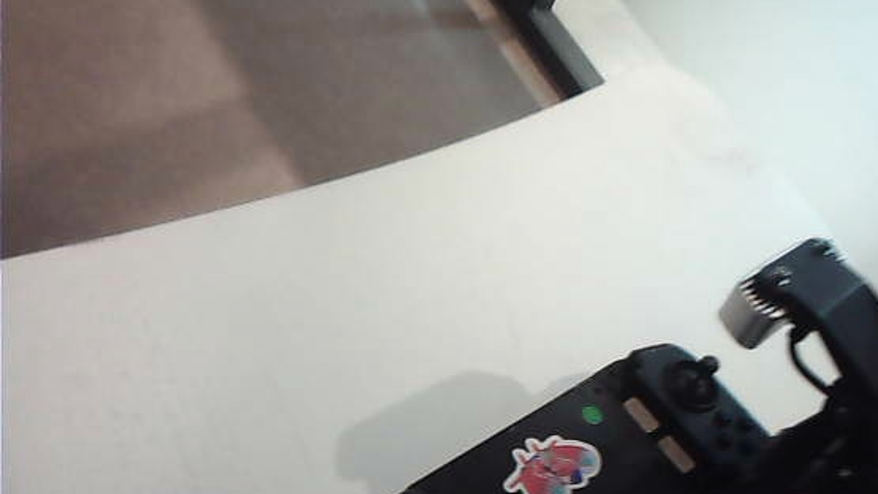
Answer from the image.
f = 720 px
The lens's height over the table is 0.306 meters.
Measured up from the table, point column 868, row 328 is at 0.126 meters.
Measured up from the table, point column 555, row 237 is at 0.000 meters.
